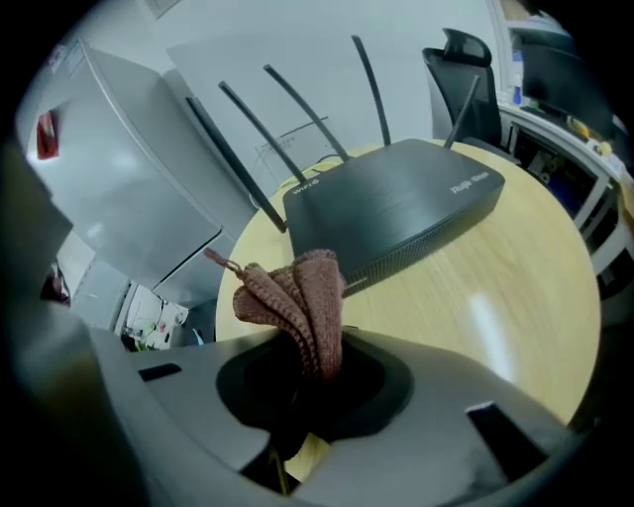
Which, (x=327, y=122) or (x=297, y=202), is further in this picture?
(x=327, y=122)

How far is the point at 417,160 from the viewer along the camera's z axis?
153 mm

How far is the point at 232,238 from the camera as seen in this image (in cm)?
47.1

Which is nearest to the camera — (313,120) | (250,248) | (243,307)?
(243,307)

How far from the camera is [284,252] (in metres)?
0.209

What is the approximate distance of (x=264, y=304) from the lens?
0.079m

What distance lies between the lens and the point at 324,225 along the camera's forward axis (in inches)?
5.74

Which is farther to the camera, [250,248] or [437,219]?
[250,248]

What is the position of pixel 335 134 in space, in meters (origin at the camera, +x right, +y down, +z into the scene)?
(0.067, -0.458, 0.494)

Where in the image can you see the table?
[495,307]

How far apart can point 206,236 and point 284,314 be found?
1.584ft

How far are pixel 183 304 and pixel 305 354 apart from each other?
0.843 m

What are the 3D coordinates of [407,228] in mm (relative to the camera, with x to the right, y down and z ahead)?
(71, -18, 108)

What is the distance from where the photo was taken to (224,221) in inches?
18.66

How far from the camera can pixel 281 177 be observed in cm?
61.6

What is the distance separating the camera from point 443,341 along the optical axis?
8.3 cm

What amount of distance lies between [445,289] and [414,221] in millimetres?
65

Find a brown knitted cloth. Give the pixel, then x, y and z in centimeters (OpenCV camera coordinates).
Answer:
(294, 301), at (-1.3, 2.8, 8.2)

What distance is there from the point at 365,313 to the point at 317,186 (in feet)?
0.531
